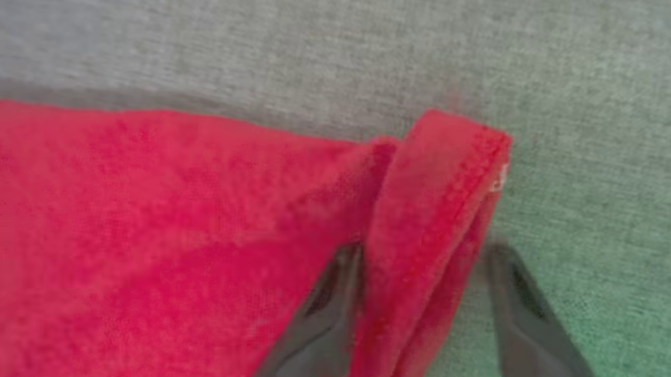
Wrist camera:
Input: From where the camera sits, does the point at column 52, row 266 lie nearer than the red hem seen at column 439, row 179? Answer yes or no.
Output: No
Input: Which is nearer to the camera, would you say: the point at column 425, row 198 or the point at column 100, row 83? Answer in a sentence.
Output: The point at column 425, row 198 is closer to the camera.
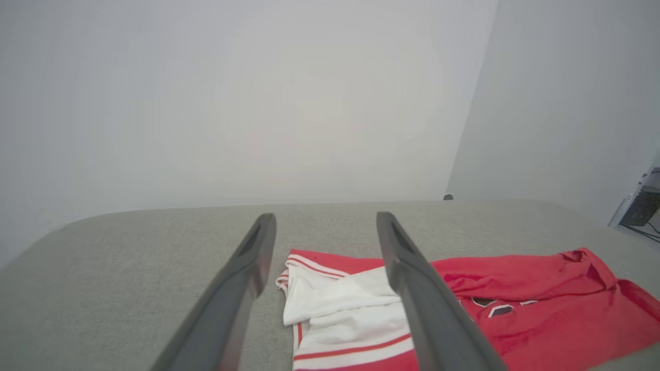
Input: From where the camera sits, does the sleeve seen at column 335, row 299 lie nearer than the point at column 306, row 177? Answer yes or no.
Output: Yes
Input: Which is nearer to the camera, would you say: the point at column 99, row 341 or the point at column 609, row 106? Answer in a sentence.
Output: The point at column 99, row 341 is closer to the camera.
